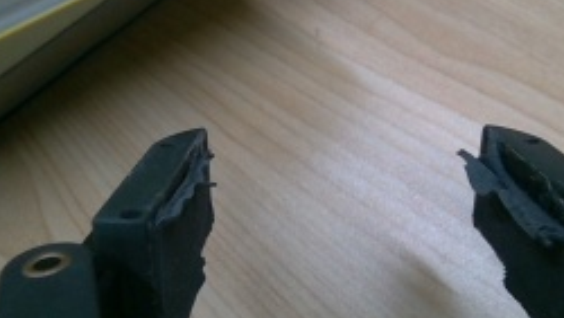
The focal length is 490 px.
Find the depth of the spot at (131, 145). Use centimetres. Digits only.
14.1
Quick sanity check: the spot at (57, 253) more than 10 cm out from the camera? Write 1 for yes and 0 for no.
0
Range to the spot at (53, 246)? Use centimetres. Digits only.
6.8
Does the spot at (330, 19) sit beyond the 34 cm mark from the camera? Write 1 for yes and 0 for no.
0
How far does the spot at (66, 305) lie from the point of view of this shot? Use centimetres. Digits only.
5.8
From the spot at (66, 305), how far is the spot at (131, 145)? Use centimetres. Digits only.
8.7
Length of the straight line joining the spot at (53, 246) and the spot at (174, 183)? Use centimetres. Digits only.
2.0
